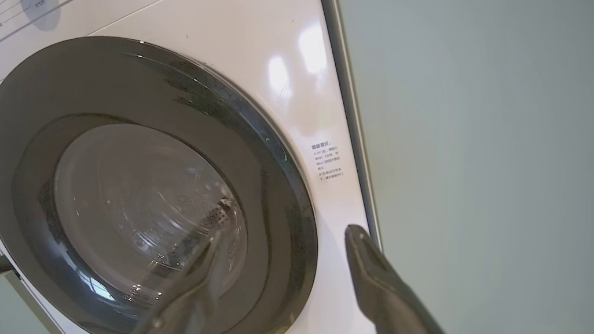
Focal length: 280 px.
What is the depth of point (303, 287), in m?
0.365
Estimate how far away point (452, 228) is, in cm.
36.3
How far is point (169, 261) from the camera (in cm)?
44.9
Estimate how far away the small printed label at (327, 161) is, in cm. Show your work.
True size ≈ 4.6 cm
Opposite edges: (322, 141), (332, 178)
Size in pixels = √((332 - 322)² + (178 - 141)²) = 38 px
Distance from the camera = focal length × true size / size in pixels = 280 × 4.6 / 38 = 33.9 cm
